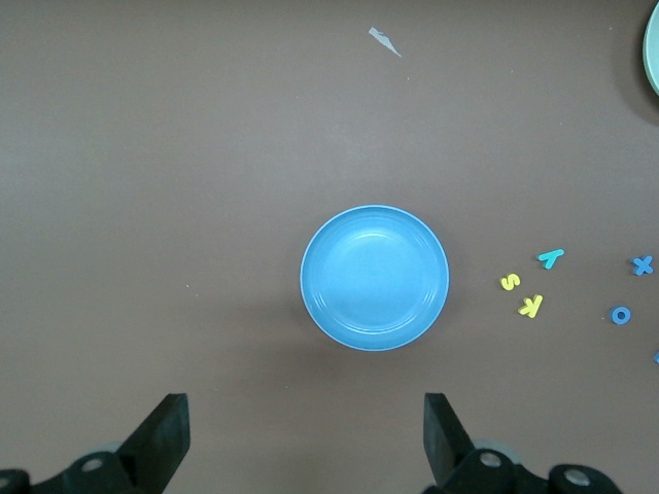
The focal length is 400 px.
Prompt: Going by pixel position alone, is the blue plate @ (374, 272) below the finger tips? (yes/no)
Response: No.

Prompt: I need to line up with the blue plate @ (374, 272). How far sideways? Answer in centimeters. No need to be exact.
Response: 7 cm to the right.

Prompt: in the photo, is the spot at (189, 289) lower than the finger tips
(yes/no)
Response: No.

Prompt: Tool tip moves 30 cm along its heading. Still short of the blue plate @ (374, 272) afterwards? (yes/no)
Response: Yes.

